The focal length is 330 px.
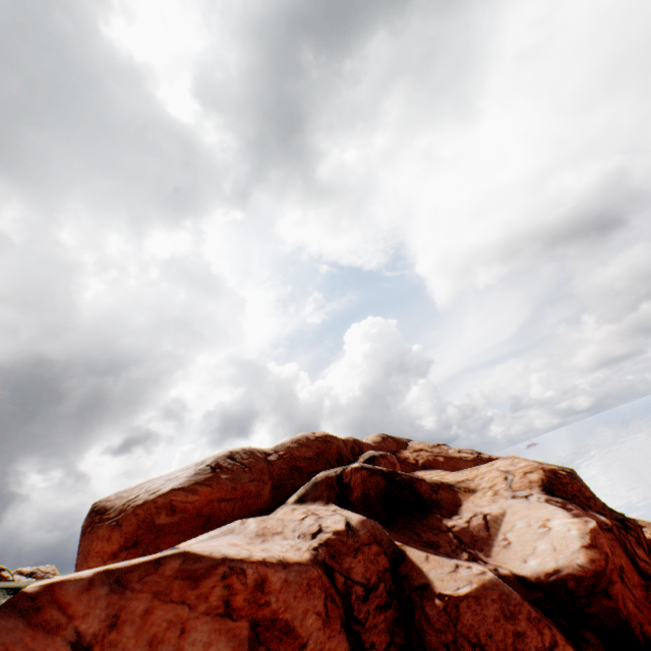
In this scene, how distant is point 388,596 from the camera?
45.5ft

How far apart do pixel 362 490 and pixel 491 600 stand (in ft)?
31.1

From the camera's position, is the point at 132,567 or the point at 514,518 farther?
the point at 514,518

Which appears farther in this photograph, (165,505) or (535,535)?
(165,505)

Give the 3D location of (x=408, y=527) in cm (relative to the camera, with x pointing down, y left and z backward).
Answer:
(1168, -480, -1883)

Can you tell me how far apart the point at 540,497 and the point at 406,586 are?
1076 centimetres

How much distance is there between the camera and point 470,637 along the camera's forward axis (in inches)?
470

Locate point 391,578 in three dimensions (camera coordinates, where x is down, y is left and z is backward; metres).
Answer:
(11.32, -2.94, -14.58)

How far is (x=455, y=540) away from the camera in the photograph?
57.0ft

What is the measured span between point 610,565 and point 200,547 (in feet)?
56.5

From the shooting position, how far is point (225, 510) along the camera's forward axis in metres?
21.4

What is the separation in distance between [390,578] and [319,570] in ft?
11.9

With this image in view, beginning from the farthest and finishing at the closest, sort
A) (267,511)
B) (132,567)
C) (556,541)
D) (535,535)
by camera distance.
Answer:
1. (267,511)
2. (535,535)
3. (556,541)
4. (132,567)

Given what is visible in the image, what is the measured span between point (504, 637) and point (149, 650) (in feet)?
39.5

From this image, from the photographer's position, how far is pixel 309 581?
12.6 metres

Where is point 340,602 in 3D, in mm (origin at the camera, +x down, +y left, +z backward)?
(11044, -588, -12969)

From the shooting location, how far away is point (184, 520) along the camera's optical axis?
19.9 meters

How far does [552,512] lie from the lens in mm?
17484

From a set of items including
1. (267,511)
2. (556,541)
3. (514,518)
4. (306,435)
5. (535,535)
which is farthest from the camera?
(306,435)

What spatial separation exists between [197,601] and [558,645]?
12963 millimetres

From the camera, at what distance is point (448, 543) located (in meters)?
17.1

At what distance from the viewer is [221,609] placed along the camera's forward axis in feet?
36.0

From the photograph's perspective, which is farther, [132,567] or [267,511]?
[267,511]
